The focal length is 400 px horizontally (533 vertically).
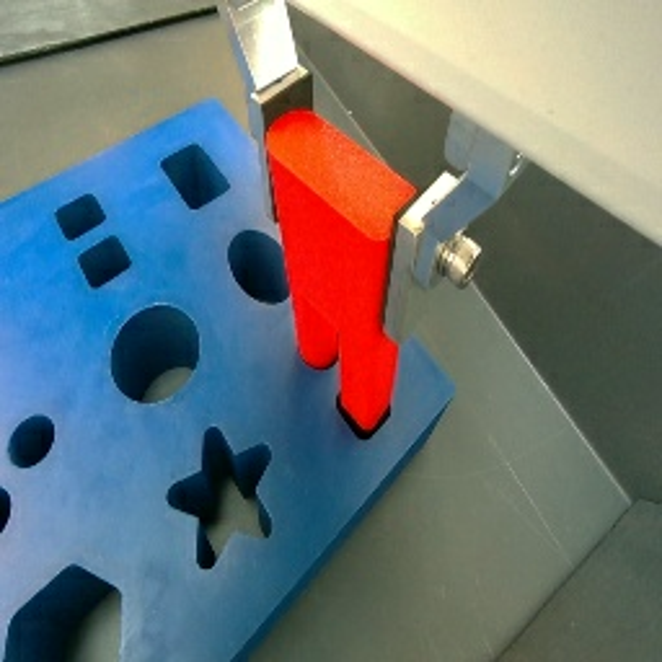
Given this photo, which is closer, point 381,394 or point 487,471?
point 381,394

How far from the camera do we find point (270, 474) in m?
0.181

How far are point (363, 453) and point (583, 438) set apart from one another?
0.534ft

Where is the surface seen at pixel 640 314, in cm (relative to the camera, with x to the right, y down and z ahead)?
(17.5, -0.7, 22.1)

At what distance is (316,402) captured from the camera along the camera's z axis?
198 mm

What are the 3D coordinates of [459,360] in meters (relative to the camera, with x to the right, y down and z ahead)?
(0.092, 0.015, 0.274)

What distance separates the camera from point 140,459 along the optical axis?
0.586ft

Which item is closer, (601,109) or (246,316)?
(601,109)

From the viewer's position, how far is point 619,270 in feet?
0.740

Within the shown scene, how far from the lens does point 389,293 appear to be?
0.405 feet

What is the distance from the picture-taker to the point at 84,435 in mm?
181

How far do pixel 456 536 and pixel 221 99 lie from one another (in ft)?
1.091

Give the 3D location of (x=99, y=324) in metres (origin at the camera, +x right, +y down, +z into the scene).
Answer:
(-0.115, -0.002, 0.205)

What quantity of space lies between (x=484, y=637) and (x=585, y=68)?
211 millimetres

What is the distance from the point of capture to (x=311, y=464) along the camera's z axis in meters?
0.185

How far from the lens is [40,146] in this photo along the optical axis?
32.7 centimetres

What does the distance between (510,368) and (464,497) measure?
8.1cm

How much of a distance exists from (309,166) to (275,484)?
107 mm

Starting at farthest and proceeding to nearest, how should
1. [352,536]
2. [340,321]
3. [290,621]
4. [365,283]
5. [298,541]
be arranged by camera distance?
1. [352,536]
2. [290,621]
3. [298,541]
4. [340,321]
5. [365,283]

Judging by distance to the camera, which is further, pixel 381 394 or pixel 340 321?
pixel 381 394

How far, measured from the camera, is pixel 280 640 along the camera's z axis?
19.7 cm

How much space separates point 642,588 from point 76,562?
0.848ft

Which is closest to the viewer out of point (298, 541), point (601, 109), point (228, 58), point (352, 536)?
point (601, 109)
